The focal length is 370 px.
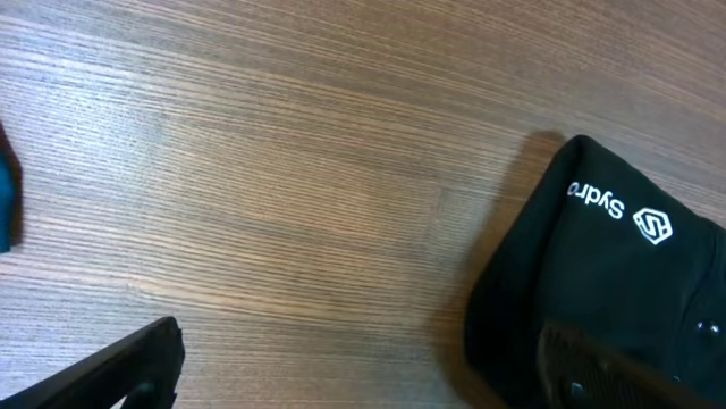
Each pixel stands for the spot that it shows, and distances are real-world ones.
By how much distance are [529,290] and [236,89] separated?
21.2 centimetres

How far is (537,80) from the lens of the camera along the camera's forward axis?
9.64 inches

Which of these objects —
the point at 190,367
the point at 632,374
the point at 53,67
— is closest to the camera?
the point at 632,374

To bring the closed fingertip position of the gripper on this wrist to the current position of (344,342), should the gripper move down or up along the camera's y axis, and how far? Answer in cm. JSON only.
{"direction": "down", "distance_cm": 5.3}

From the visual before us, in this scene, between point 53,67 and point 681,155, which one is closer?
point 53,67

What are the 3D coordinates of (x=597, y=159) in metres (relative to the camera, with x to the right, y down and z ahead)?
(0.149, -0.029, 0.232)

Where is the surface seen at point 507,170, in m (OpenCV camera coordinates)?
(0.097, -0.023, 0.247)

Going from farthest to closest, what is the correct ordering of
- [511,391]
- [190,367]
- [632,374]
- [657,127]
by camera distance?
[657,127] → [511,391] → [190,367] → [632,374]

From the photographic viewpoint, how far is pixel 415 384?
0.249 meters

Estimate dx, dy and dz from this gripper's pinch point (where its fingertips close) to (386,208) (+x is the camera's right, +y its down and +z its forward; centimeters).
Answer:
(1.5, -3.2, 13.3)

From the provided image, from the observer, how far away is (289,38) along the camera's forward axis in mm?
202

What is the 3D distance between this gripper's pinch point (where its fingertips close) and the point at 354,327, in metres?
0.144

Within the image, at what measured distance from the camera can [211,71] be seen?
0.194 m

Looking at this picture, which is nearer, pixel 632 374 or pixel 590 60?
pixel 632 374

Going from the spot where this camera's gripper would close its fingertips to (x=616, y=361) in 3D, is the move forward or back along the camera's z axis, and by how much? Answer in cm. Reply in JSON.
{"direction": "back", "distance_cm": 2.6}

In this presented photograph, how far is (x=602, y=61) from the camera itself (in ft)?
0.843

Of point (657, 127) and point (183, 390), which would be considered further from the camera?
point (657, 127)

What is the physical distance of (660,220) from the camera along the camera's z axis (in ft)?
0.782

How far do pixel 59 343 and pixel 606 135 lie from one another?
365mm

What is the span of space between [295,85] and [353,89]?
33 mm

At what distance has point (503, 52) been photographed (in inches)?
9.29

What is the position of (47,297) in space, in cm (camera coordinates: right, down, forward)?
(-16.2, 4.7, 18.7)

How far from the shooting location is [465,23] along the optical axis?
227 millimetres

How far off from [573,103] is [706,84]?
0.127 meters

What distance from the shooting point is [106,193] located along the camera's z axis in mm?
188

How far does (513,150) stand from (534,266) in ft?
0.253

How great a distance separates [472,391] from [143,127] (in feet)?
0.880
